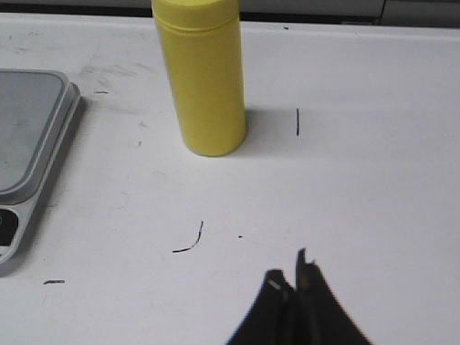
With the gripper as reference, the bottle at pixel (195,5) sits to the left.
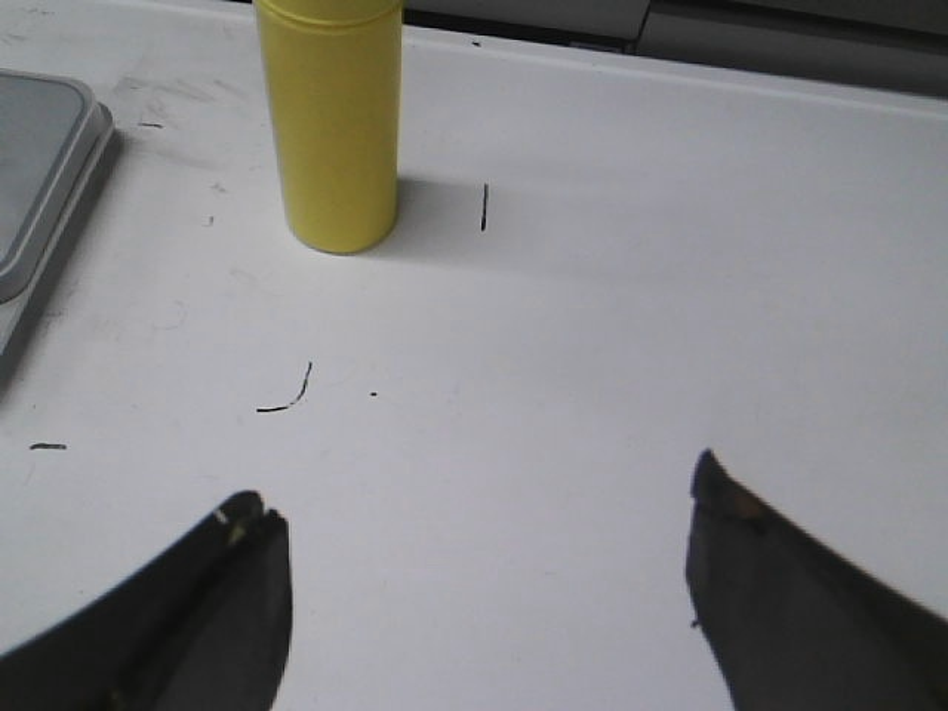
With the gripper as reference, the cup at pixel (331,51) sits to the left.
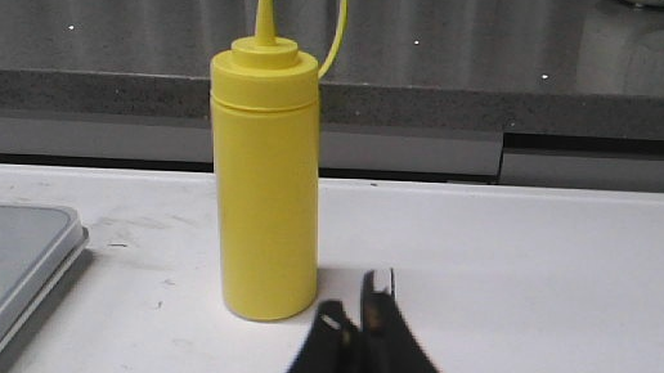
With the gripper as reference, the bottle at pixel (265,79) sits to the left.
